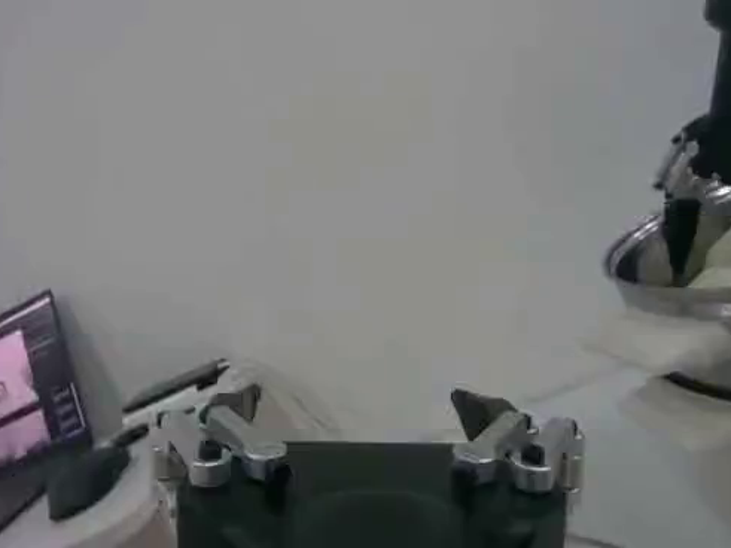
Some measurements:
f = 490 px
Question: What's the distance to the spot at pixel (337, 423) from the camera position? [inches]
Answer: 29.6in

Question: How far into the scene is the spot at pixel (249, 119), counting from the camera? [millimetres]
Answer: 680mm

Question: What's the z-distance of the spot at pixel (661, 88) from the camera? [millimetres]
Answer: 607mm

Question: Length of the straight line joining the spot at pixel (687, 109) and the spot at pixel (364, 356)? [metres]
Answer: 0.513m

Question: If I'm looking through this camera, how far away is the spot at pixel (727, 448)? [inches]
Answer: 12.2in

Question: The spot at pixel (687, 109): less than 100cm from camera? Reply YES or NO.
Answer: YES

